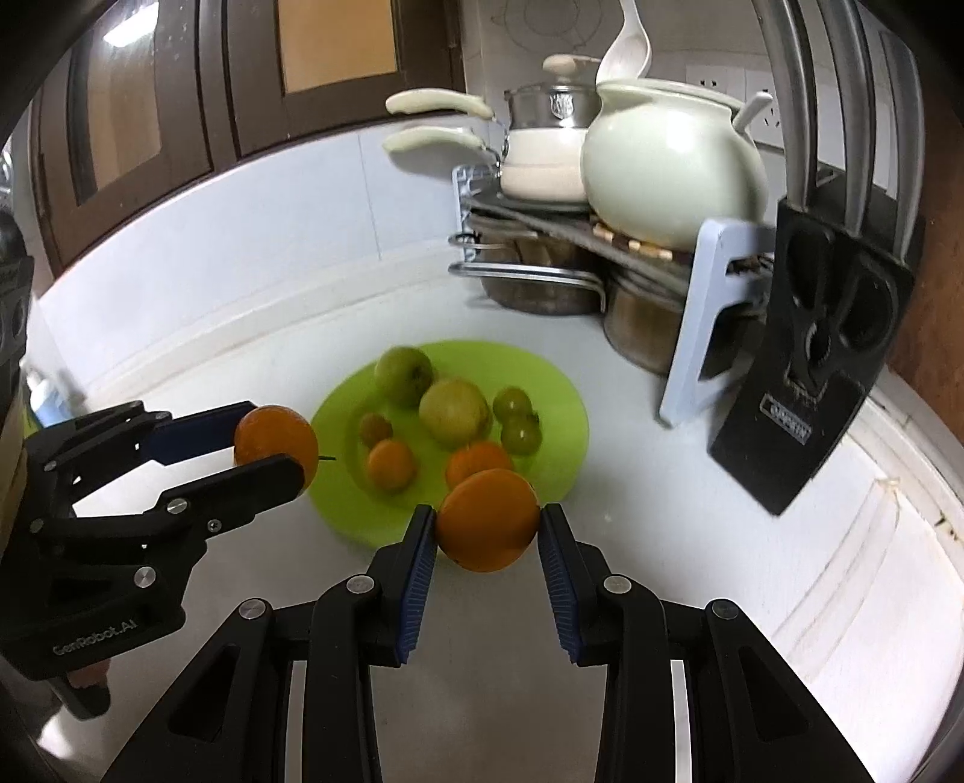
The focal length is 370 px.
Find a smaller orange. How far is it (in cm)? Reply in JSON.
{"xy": [487, 527], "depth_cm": 10.8}
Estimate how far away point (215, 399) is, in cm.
35.8
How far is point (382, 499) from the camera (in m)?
0.240
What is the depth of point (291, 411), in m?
0.130
